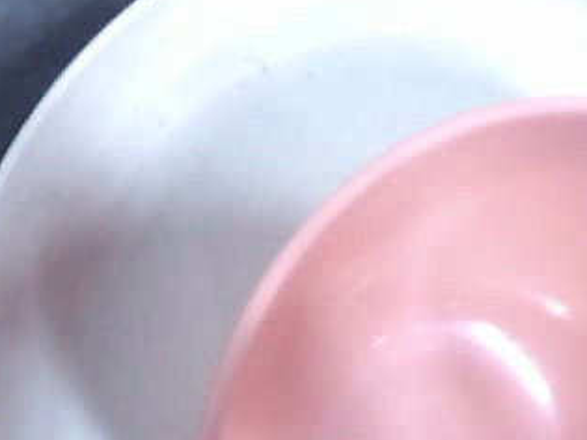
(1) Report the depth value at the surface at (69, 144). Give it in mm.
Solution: roughly 147 mm
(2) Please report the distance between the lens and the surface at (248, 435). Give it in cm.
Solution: roughly 14.6 cm
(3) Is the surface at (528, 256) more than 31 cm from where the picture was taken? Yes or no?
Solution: no
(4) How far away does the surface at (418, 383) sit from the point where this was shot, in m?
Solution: roughly 0.173 m
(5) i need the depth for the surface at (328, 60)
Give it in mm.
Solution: roughly 178 mm
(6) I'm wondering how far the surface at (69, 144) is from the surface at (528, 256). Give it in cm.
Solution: roughly 8.7 cm
